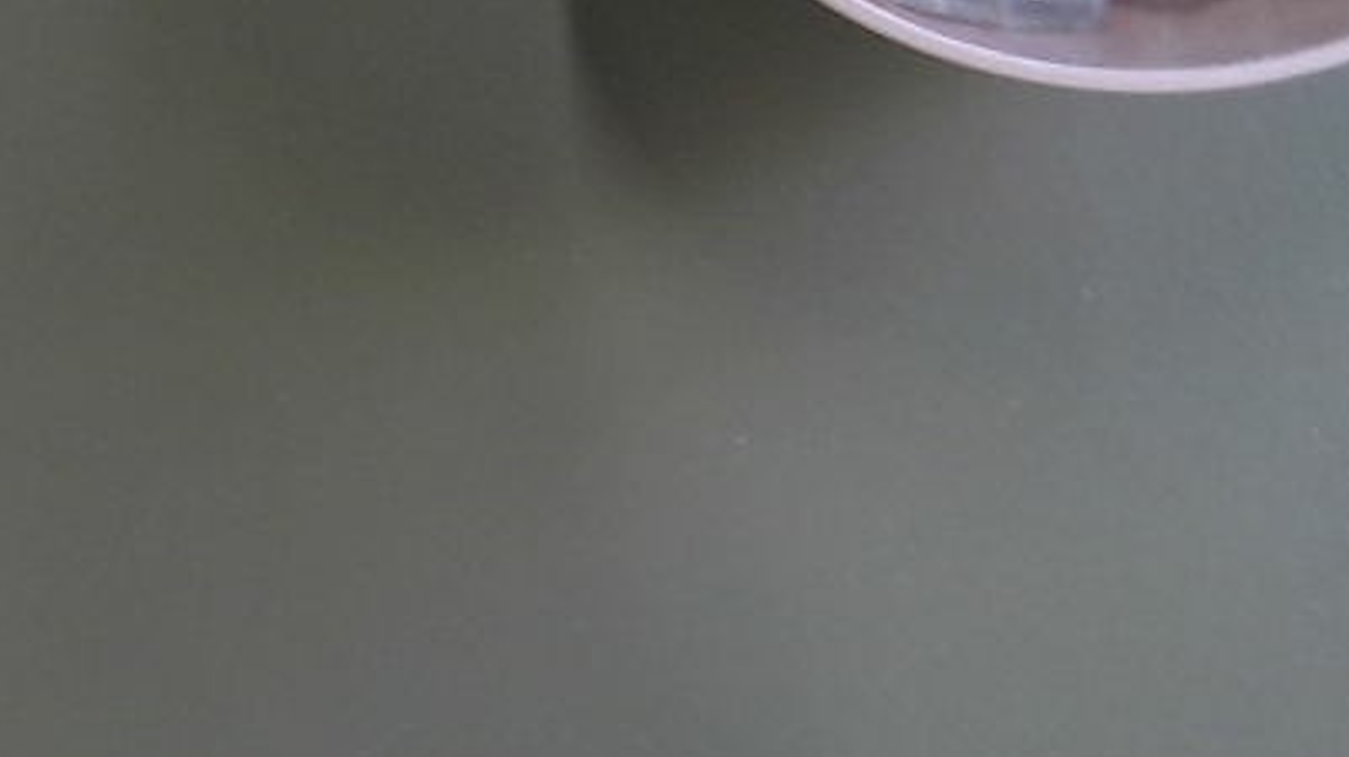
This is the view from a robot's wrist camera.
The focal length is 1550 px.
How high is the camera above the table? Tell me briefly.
It's 35.7 cm up.

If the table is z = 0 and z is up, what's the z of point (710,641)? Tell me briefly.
It's 0.0 cm up.

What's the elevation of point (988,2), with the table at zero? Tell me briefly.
It's 4.8 cm up.

